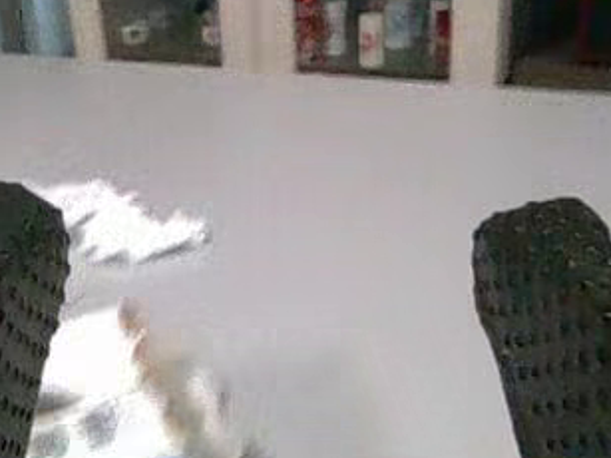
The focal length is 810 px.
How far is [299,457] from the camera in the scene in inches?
12.25

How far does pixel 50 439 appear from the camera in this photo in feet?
0.933

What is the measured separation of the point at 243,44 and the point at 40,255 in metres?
1.212

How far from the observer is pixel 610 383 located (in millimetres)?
76

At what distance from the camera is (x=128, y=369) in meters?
0.327

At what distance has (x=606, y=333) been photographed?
7.7cm

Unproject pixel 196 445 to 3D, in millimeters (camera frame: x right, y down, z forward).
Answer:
(-41, 79, 303)

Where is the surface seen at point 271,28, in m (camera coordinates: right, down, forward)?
(-0.053, -0.313, 1.234)

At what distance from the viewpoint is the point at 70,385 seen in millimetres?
316

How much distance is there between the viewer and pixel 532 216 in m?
0.097

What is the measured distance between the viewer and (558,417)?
0.284 feet

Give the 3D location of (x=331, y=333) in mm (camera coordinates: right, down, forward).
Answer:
(11, 48, 387)

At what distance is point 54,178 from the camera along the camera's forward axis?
1.874ft
